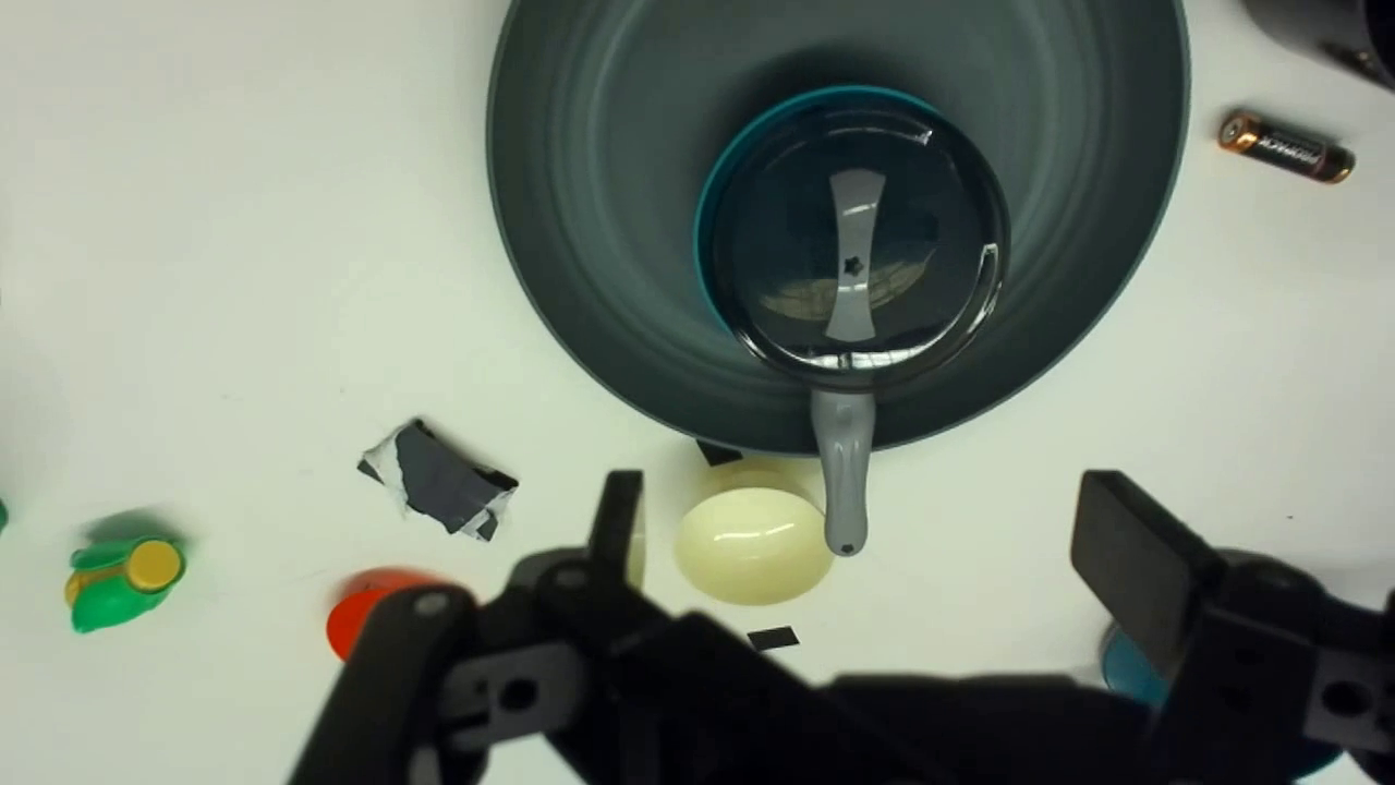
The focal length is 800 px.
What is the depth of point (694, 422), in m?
0.364
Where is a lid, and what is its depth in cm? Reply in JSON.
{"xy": [780, 239], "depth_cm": 29.9}
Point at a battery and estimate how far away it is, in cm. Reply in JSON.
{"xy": [1287, 147], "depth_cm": 29.8}
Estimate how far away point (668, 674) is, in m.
0.089
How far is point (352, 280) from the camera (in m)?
0.364
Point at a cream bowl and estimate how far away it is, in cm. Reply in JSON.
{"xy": [752, 551], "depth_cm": 40.8}
